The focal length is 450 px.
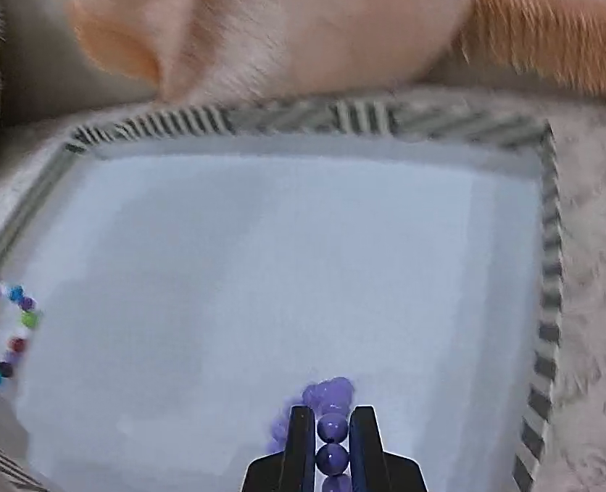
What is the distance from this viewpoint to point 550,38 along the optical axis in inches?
8.04

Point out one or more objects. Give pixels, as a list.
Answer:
- purple bead bracelet (335, 457)

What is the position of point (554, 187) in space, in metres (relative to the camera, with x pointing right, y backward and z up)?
(0.100, -0.159, 0.027)

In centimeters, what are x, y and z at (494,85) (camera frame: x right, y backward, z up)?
(11.9, -25.5, 10.6)

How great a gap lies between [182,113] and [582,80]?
24.5 cm

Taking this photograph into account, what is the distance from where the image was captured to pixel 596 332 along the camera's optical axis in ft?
0.505

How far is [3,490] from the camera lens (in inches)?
7.24

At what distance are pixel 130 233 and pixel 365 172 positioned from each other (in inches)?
5.84

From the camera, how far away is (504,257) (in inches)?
7.32

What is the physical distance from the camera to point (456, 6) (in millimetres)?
210

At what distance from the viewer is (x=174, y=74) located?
0.345 metres

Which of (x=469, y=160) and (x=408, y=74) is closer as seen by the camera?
(x=469, y=160)

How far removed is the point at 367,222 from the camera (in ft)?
0.721

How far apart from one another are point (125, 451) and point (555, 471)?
0.602ft

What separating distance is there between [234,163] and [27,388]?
0.620ft

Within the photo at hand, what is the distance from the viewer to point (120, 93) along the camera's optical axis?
1.481ft

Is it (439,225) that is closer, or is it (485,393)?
(485,393)
